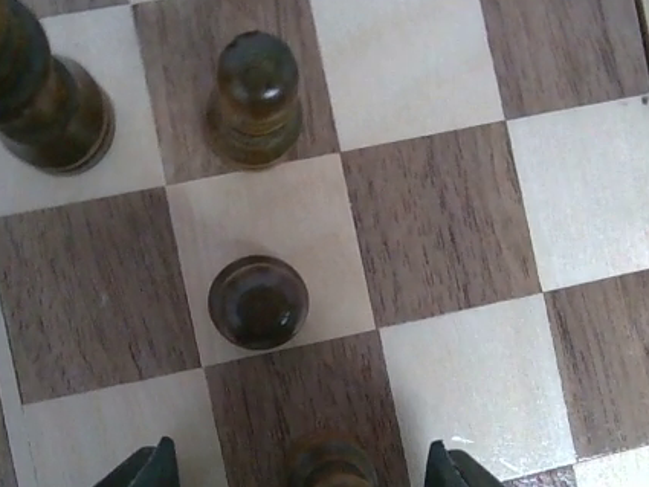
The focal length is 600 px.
Pixel (x=180, y=437) sits 0.096 meters from the camera.
In camera coordinates, pixel (x=133, y=234) has a depth of 0.097 meters.
The camera depth at pixel (x=243, y=235) is 0.100 meters.
Of pixel (x=89, y=116) and pixel (x=646, y=41), the one sitting further away is pixel (x=646, y=41).
The distance between the camera and pixel (x=544, y=212) comes out to 0.107 meters.
From the viewpoint of this photo, pixel (x=176, y=429) is 0.096 meters away.
